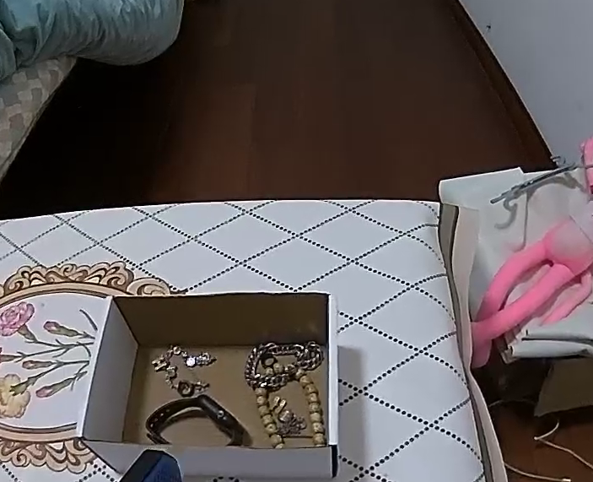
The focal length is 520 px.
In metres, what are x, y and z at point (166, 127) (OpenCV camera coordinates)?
(-0.371, -0.320, 1.416)

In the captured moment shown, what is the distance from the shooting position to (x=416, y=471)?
351mm

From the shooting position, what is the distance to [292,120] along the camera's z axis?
1407 millimetres

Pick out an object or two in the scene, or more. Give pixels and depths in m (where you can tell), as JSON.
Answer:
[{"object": "watch band", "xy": [194, 419]}, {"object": "pink plush toy", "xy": [578, 249], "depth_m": 0.761}, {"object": "chain", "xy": [283, 363]}]

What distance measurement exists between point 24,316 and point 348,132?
1.039m

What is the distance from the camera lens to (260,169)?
1.274 m

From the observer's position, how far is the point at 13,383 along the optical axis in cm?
41.9

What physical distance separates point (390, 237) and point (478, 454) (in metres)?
0.228

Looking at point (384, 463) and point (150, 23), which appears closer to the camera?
point (384, 463)

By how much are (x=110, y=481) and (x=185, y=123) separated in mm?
1196

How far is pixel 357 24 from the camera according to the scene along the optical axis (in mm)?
1834

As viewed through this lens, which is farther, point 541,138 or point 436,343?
point 541,138

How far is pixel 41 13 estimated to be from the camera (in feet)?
2.464

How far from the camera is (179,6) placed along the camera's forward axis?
4.881ft

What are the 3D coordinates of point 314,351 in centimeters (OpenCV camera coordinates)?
(1.4, 9.0, 42.1)

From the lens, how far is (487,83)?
154.5 centimetres

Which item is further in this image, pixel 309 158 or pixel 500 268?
pixel 309 158

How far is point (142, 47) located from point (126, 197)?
14.75 inches
